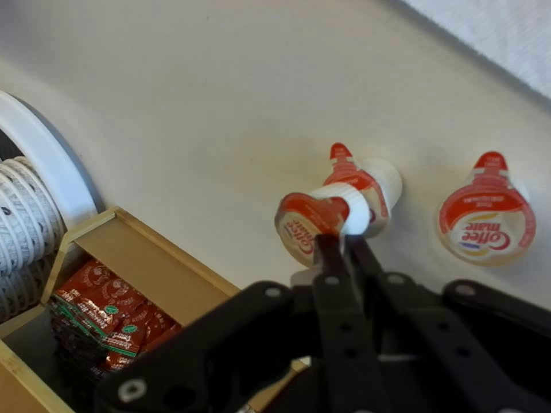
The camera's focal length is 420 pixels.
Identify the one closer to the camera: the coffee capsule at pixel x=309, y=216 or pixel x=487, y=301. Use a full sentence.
Comparing how far the coffee capsule at pixel x=309, y=216 and pixel x=487, y=301 are from the camera, the nearer is pixel x=487, y=301.
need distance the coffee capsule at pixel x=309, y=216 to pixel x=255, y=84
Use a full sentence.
Taking depth into account, the coffee capsule at pixel x=309, y=216 and pixel x=255, y=84 are 0.095 m apart.
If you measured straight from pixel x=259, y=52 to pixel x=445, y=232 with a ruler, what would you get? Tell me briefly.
Pixel x=259, y=52 and pixel x=445, y=232 are 0.128 m apart.
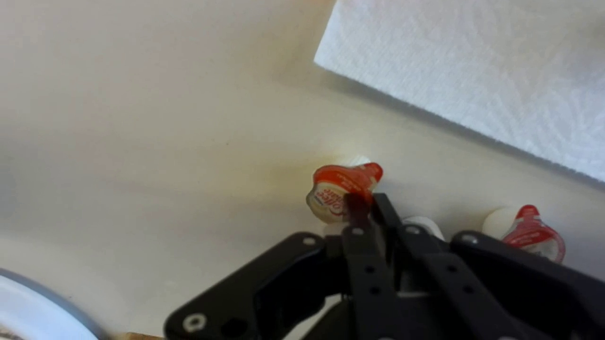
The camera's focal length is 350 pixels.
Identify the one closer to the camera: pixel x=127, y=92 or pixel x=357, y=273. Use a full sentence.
Comparing how far pixel x=127, y=92 and pixel x=357, y=273 are from the camera, the nearer is pixel x=357, y=273.
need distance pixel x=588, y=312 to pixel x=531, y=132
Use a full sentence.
Taking depth into account, pixel x=588, y=312 and pixel x=531, y=132 are 0.104 m apart.
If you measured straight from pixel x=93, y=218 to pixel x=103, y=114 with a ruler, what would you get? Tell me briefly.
Pixel x=93, y=218 and pixel x=103, y=114 are 0.079 m apart.
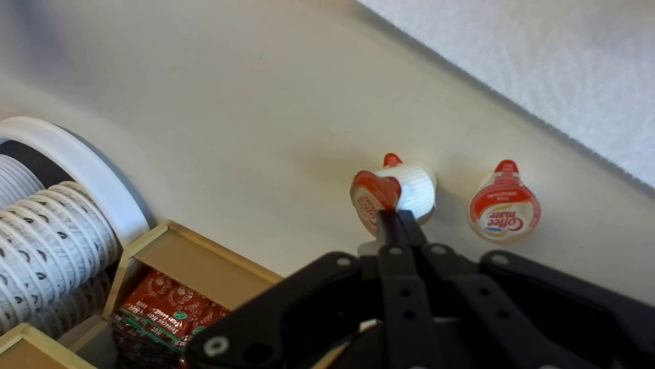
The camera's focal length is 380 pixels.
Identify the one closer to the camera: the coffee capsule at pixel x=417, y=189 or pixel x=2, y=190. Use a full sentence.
Comparing how far the coffee capsule at pixel x=417, y=189 and pixel x=2, y=190 are from the camera, the nearer is the coffee capsule at pixel x=417, y=189.
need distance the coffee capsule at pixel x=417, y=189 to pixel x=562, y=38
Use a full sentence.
Taking depth into account, the coffee capsule at pixel x=417, y=189 and pixel x=562, y=38 are 0.094 m apart.
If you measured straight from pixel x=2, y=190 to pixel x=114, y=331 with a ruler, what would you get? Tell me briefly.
Pixel x=2, y=190 and pixel x=114, y=331 are 0.172 m apart.
